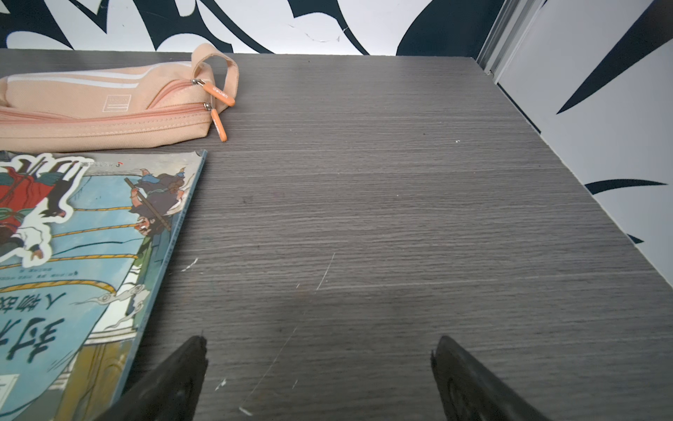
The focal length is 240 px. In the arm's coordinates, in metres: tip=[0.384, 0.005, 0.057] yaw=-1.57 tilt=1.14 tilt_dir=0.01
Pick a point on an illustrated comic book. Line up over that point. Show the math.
Illustrated comic book: pixel (73, 255)
Going straight down, the gripper lands at: (323, 363)
Gap right in the picture ≈ -0.166 m
Gap up in the picture ≈ 0.057 m
Picture right, in the arm's axes = (cos(yaw), sin(yaw)) = (cos(-1.57), sin(-1.57)) = (0.001, -1.000)
Picture up, in the arm's axes = (-sin(yaw), cos(yaw)) = (1.000, 0.001)
Move = gap right × picture right + gap up × picture up = -0.166 × (0.001, -1.000) + 0.057 × (1.000, 0.001) = (0.057, 0.166) m
New position = tip + move = (0.384, 0.005) + (0.057, 0.166) = (0.441, 0.171) m
Distance to move = √(0.057² + 0.166²) = 0.176 m
Lined up before the move (within 0.02 m)? 0.176 ≥ 0.02, so no
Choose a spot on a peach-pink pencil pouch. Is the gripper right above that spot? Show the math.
Peach-pink pencil pouch: pixel (102, 109)
Going straight down, the gripper lands at: (323, 363)
Gap right in the picture ≈ -0.216 m
Gap up in the picture ≈ 0.197 m
Picture right, in the arm's axes = (cos(yaw), sin(yaw)) = (cos(-1.57), sin(-1.57)) = (0.001, -1.000)
Picture up, in the arm's axes = (-sin(yaw), cos(yaw)) = (1.000, 0.001)
Move = gap right × picture right + gap up × picture up = -0.216 × (0.001, -1.000) + 0.197 × (1.000, 0.001) = (0.197, 0.216) m
New position = tip + move = (0.384, 0.005) + (0.197, 0.216) = (0.581, 0.221) m
Distance to move = √(0.197² + 0.216²) = 0.292 m
Lined up (within 0.02 m)? 0.292 ≥ 0.02, so no
